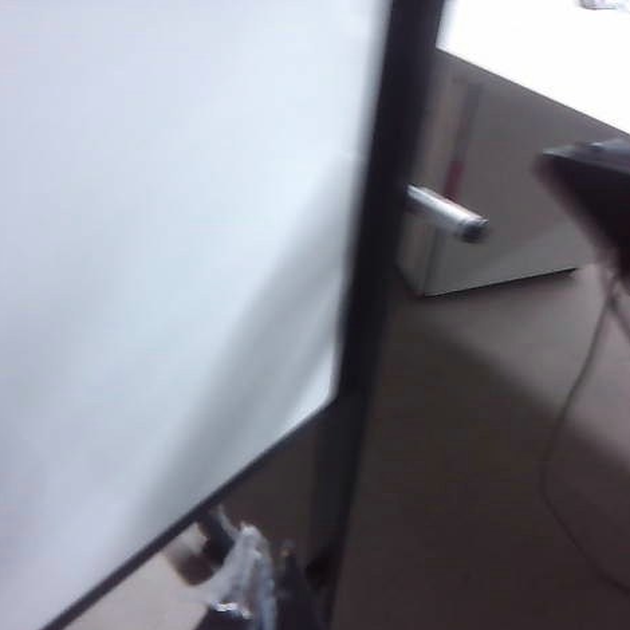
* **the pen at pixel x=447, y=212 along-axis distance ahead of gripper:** 11.5 in.
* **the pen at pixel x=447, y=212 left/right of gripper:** Right.
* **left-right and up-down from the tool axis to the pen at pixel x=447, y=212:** Right: 3.1 in, then down: 1.6 in.
